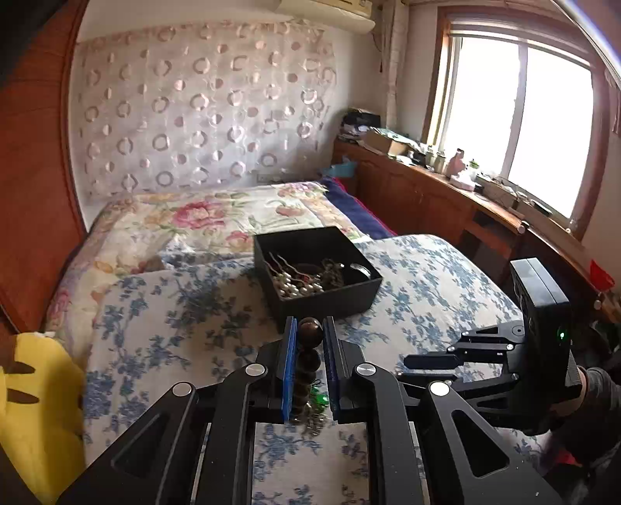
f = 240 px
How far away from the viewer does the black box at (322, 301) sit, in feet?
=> Roughly 0.8 feet
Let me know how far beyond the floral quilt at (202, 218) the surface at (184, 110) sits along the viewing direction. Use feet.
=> Roughly 1.2 feet
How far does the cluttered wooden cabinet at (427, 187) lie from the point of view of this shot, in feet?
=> Roughly 4.5 feet
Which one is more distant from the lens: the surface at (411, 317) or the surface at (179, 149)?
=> The surface at (179, 149)
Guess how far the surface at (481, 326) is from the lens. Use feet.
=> Roughly 1.0 feet
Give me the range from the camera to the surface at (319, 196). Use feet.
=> Roughly 4.5 feet
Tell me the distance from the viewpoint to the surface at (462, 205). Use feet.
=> Roughly 3.9 feet
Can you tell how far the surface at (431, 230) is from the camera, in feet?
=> Roughly 4.7 feet
